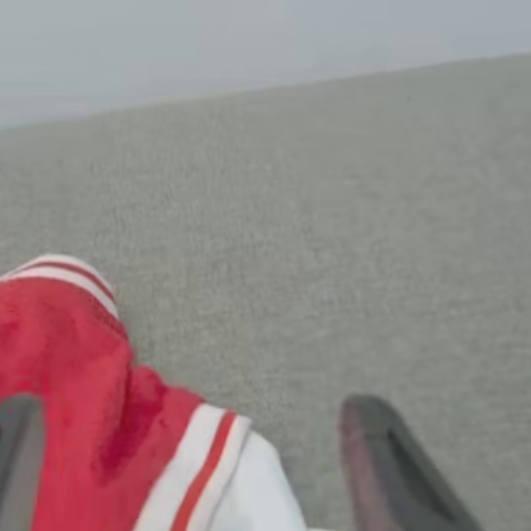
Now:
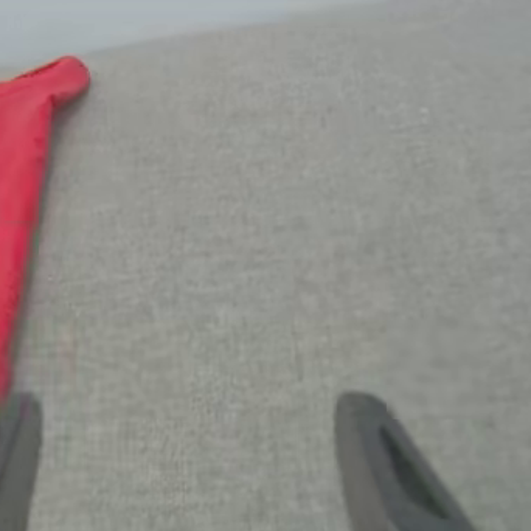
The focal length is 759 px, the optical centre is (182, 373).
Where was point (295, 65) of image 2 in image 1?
[170, 135]
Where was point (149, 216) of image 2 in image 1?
[39, 245]
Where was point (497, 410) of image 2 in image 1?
[303, 375]
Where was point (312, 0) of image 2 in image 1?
[201, 95]
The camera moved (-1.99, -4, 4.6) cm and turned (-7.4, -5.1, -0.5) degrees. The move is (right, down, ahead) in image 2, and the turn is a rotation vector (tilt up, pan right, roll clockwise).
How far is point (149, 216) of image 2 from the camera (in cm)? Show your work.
Same point in image 1: (39, 245)
Lens distortion: small
Corrected for the turn = (39, 245) rotated by (7.4, 5.1, 0.5) degrees = (106, 143)
Shift in y = 143 − 216 = -73 px
Pixels from centre = 143 − 373 = -230 px
Depth = (focal length × move down − pixels from centre × move ahead) / shift = (759 × (-4) − (-230) × 4.6) / (-73) = (-3036 − (-1058)) / (-73) = -1978 / (-73) = 27.1 cm
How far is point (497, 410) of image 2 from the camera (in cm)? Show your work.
Same point in image 1: (303, 375)
Lens distortion: small
Corrected for the turn = (303, 375) rotated by (7.4, 5.1, 0.5) degrees = (375, 277)
Shift in y = 277 − 410 = -133 px
Pixels from centre = 277 − 373 = -96 px
Depth = (focal length × move down − pixels from centre × move ahead) / shift = (759 × (-4) − (-96) × 4.6) / (-133) = (-3036 − (-441.6)) / (-133) = -2594.4 / (-133) = 19.5 cm
